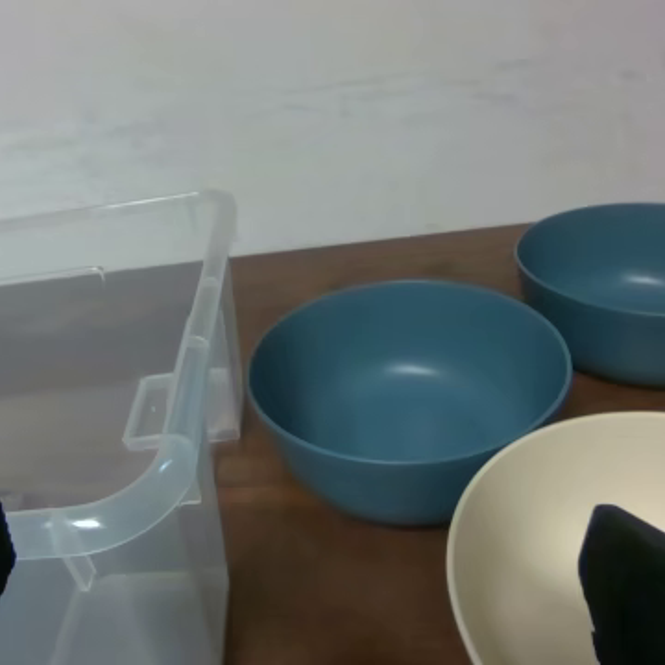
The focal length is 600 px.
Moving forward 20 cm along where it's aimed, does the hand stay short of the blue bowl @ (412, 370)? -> Yes
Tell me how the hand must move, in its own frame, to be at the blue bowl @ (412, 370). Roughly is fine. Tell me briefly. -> Shift 8 cm right, 12 cm down and 28 cm forward.
